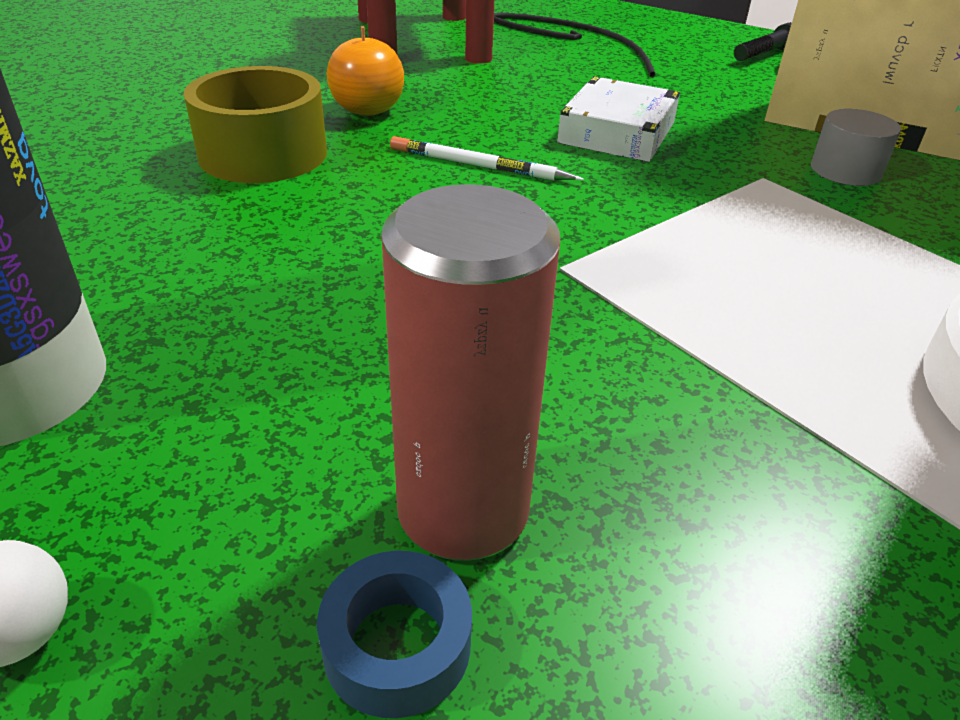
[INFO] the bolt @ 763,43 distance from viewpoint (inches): 29.2
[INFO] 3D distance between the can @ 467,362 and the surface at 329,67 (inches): 17.5
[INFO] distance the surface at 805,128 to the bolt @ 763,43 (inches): 6.6
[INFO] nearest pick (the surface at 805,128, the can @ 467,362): can @ 467,362
